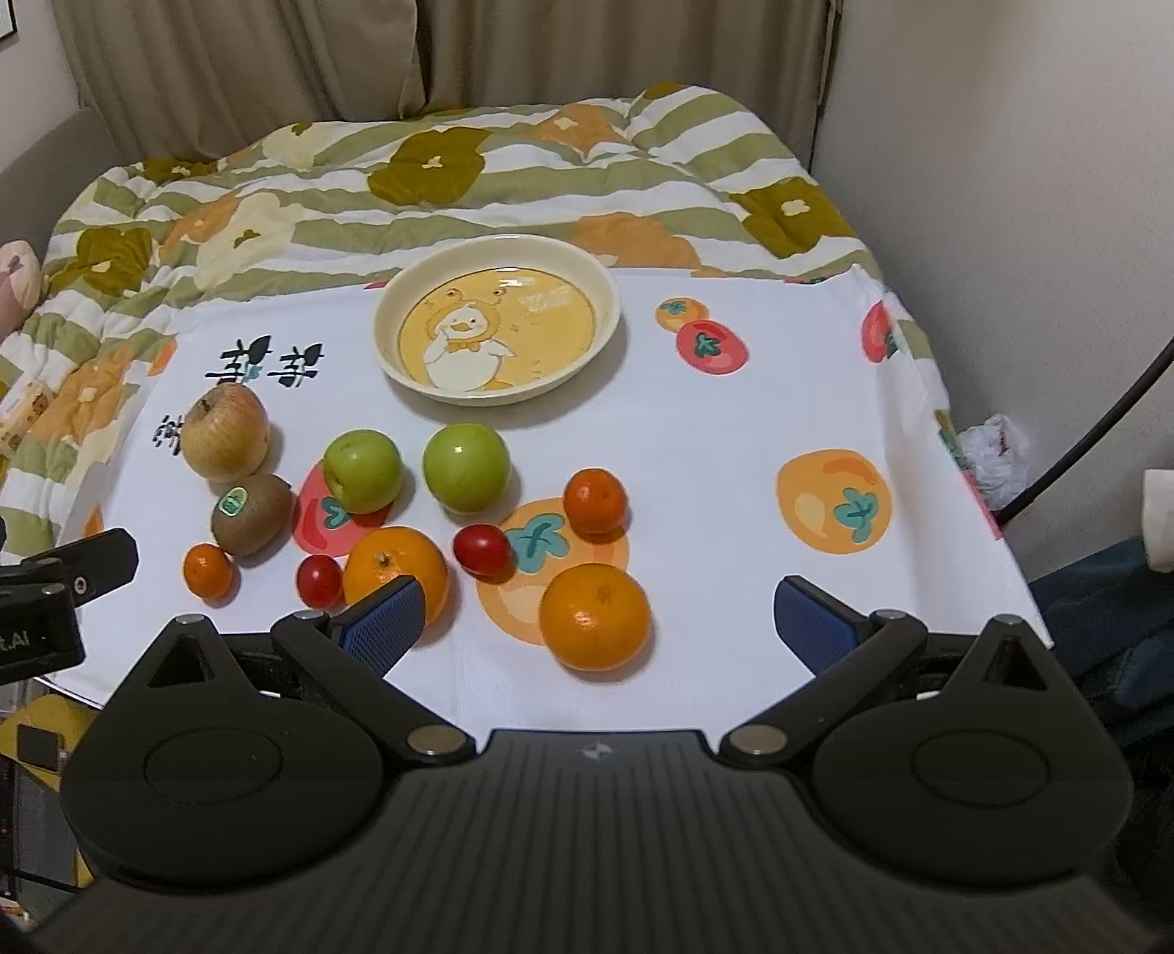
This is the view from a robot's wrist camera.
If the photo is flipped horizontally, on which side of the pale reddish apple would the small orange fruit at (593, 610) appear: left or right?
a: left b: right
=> a
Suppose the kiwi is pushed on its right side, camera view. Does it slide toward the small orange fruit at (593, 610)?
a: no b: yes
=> a
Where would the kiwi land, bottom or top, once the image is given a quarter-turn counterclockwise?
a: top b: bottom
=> b
